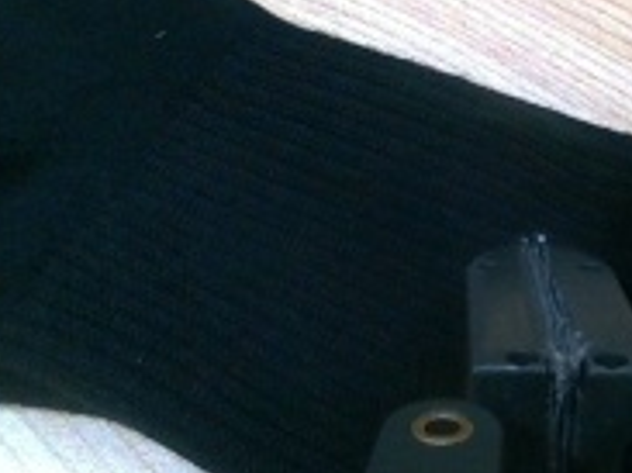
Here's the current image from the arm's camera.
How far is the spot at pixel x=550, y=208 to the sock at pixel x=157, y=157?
Approx. 2.5 in
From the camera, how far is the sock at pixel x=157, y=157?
Approx. 5.0 in
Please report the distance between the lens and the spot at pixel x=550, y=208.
Approx. 4.0 in
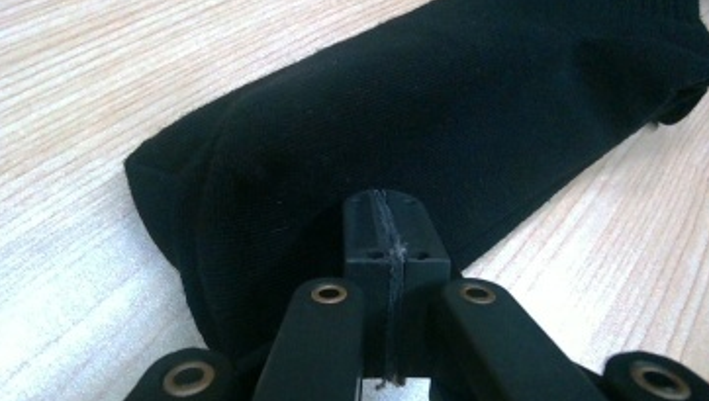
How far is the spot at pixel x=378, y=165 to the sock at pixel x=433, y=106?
Approx. 1.0 in
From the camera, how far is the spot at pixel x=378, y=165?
Approx. 4.1 in
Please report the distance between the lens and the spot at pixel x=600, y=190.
Approx. 5.6 in
